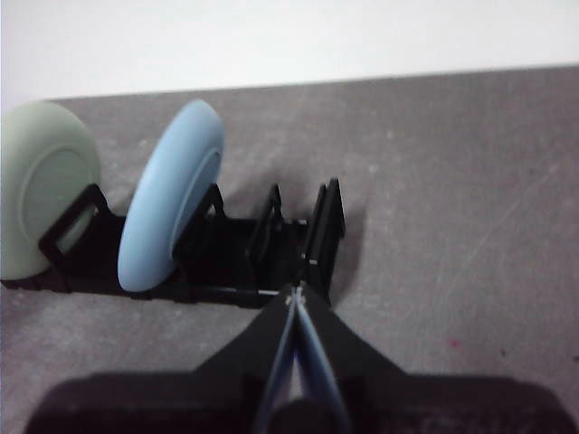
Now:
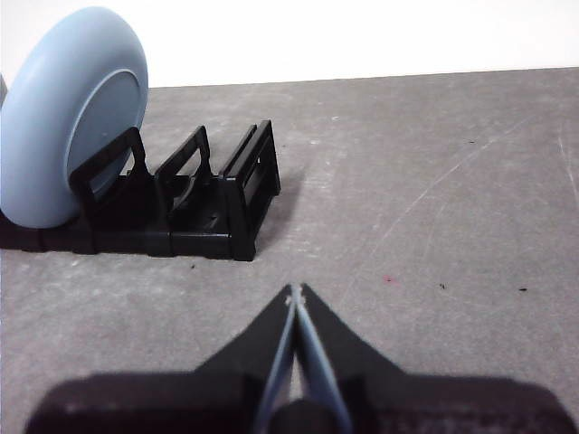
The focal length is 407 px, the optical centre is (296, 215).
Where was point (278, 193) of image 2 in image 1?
[344, 236]
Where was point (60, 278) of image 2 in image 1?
[169, 329]
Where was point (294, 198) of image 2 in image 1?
[359, 242]
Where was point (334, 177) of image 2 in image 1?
[395, 216]
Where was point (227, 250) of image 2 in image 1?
hidden
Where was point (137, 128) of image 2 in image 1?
[216, 184]
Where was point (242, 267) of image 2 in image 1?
hidden
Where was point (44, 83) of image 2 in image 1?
[157, 197]
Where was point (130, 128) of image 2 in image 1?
[211, 186]
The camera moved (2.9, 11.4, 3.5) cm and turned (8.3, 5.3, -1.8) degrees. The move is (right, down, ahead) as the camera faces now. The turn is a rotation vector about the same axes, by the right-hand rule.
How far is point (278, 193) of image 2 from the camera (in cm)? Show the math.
Same point in image 1: (344, 236)
Lens distortion: small
Without the rotation = (344, 236) rotated by (-8.3, -5.3, 1.8) degrees = (305, 297)
Parallax in y = 297 − 193 = 104 px
Pixels from centre = 297 − 215 = 82 px
Depth = (focal length × move down − pixels from centre × move ahead) / parallax = (407 × 11.4 − 82 × 3.5) / 104 = (4639.8 − 287) / 104 = 4352.8 / 104 = 41.9 cm
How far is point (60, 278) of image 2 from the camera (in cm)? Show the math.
Same point in image 1: (169, 329)
Lens distortion: small
Without the rotation = (169, 329) rotated by (-8.3, -5.3, 1.8) degrees = (113, 396)
Parallax in y = 396 − 278 = 118 px
Pixels from centre = 396 − 215 = 181 px
Depth = (focal length × move down − pixels from centre × move ahead) / parallax = (407 × 11.4 − 181 × 3.5) / 118 = (4639.8 − 633.5) / 118 = 4006.3 / 118 = 34.0 cm
